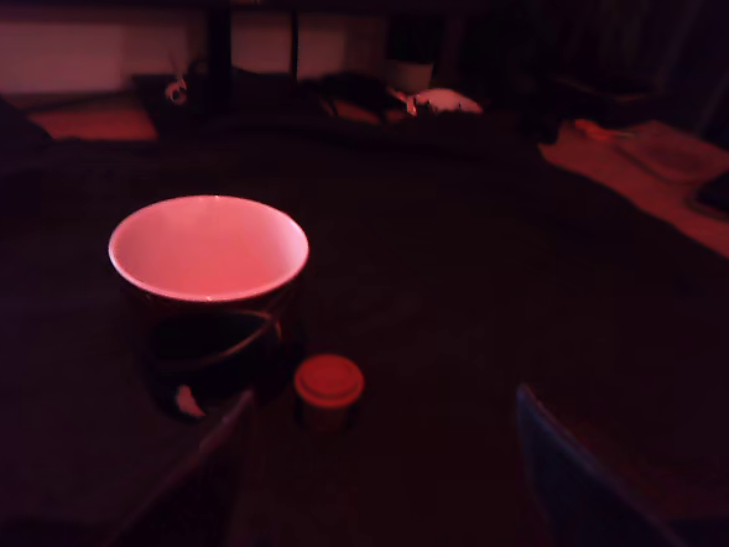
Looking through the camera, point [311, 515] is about 224 mm away.
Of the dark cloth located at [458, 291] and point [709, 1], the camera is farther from point [709, 1].
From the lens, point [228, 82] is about 628 mm away.
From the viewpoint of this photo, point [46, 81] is 584 mm away.
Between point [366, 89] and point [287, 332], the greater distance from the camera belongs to point [366, 89].
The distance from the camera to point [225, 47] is 613 mm.
